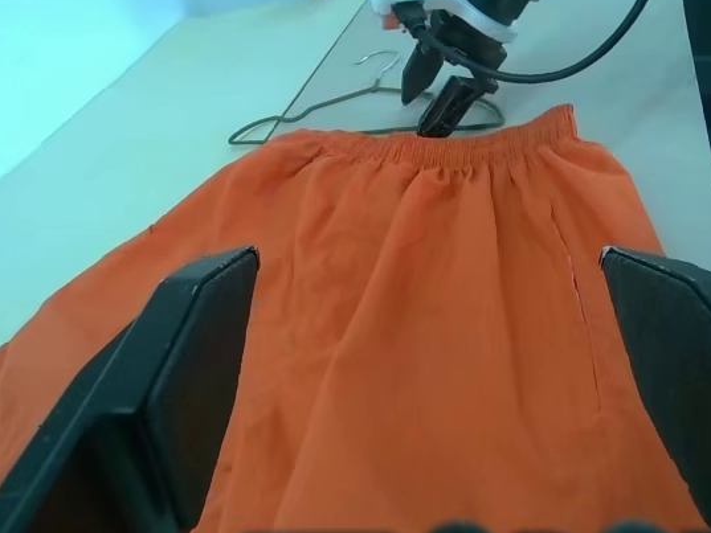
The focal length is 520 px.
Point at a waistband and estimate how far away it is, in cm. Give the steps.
Position in the image: (505, 144)
Edges: (340, 153), (576, 129)
Apparent size = √((576 - 340)² + (153 - 129)²) = 237 px
Actual size ≈ 19.5 cm
Depth = focal length × actual size / apparent size = 520 × 19.5 / 237 = 42.8 cm
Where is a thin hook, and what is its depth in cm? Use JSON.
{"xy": [372, 54], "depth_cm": 62.0}
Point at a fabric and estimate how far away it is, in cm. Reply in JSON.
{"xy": [437, 376], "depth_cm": 27.2}
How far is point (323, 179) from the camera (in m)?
0.438
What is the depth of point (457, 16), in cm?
39.0
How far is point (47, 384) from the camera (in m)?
0.370
